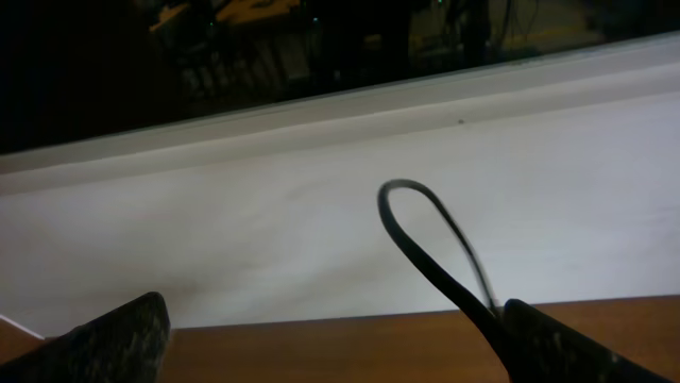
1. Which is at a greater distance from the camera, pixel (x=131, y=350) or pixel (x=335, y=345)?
pixel (x=335, y=345)
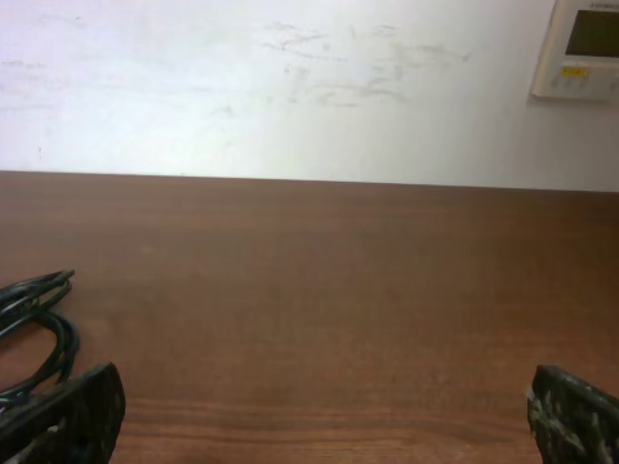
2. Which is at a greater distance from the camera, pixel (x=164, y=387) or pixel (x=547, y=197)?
pixel (x=547, y=197)
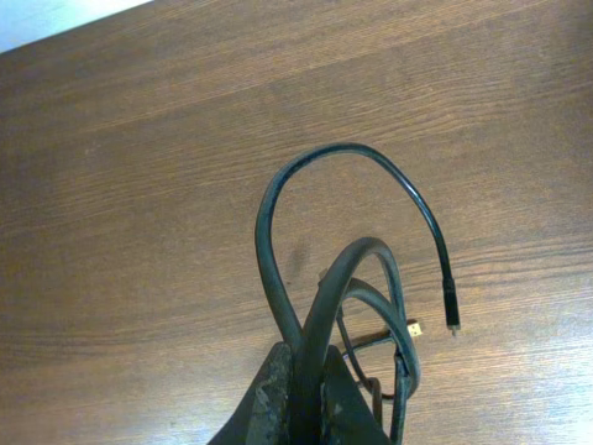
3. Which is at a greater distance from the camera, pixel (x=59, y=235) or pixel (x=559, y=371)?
pixel (x=59, y=235)
